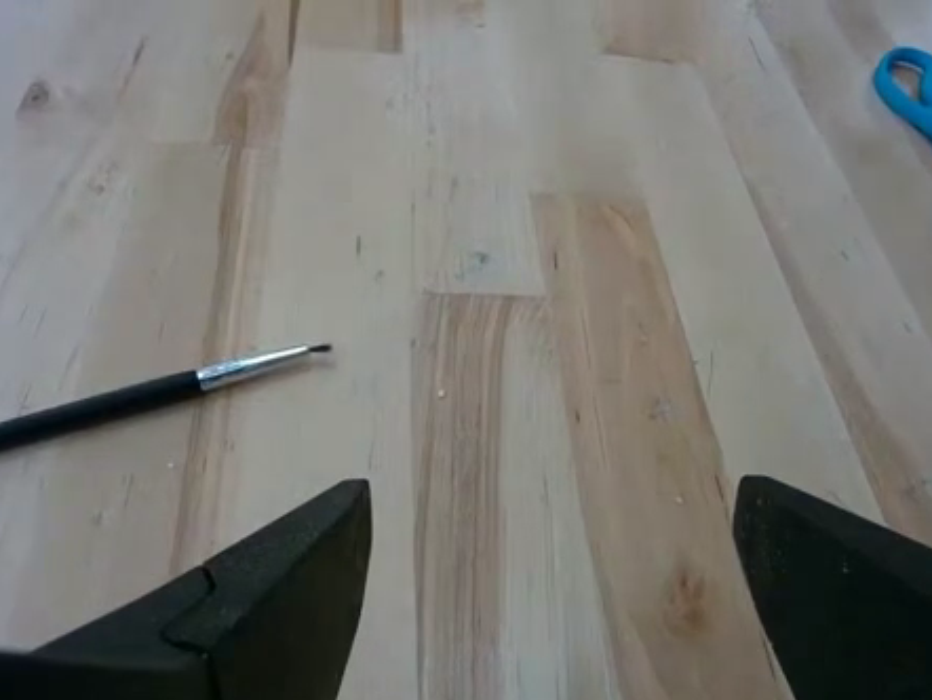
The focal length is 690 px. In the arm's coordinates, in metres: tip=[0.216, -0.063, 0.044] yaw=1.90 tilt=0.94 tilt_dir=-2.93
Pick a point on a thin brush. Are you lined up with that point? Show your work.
Thin brush: at (64, 414)
Where the gripper would land if it went straight down: (500, 607)
Gap right in the picture ≈ -0.108 m
Gap up in the picture ≈ 0.041 m
Picture right, in the arm's axes = (cos(yaw), sin(yaw)) = (cos(1.90), sin(1.90)) = (-0.323, 0.946)
Picture up, in the arm's axes = (-sin(yaw), cos(yaw)) = (-0.946, -0.323)
Move = gap right × picture right + gap up × picture up = -0.108 × (-0.323, 0.946) + 0.041 × (-0.946, -0.323) = (-0.004, -0.115) m
Goal = tip + move = (0.216, -0.063) + (-0.004, -0.115) = (0.212, -0.178) m
Length of the move = √((-0.004)² + (-0.115)²) = 0.115 m
Lined up (within 0.02 m)? 0.115 ≥ 0.02, so no
